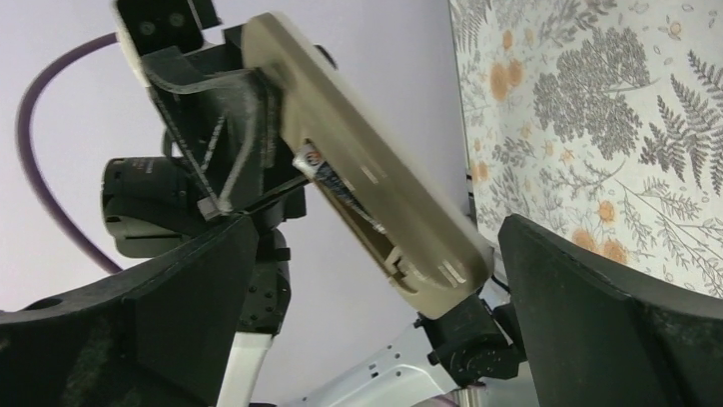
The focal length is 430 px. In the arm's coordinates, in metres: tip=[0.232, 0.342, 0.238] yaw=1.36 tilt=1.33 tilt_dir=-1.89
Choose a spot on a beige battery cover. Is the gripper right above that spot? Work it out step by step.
Beige battery cover: at (430, 252)
Where the gripper would land: (378, 225)
Gap right in the image ≈ 0.018 m
Gap up in the image ≈ 0.005 m (measured in the arm's xy plane; from this camera angle, the point appears below the landing spot)
Image right, in the arm's axes = (cos(yaw), sin(yaw)) = (cos(1.36), sin(1.36)) = (0.209, 0.978)
Image up, in the arm's axes = (-sin(yaw), cos(yaw)) = (-0.978, 0.209)
Move = gap right · image right + gap up · image up = 0.018 · (0.209, 0.978) + 0.005 · (-0.978, 0.209) = (-0.001, 0.019) m
New position = tip + move = (0.232, 0.342) + (-0.001, 0.019) = (0.231, 0.361) m
Distance to move = √((-0.001)² + 0.019²) = 0.019 m
Lined up (within 0.02 m)? 0.019 < 0.02, so yes
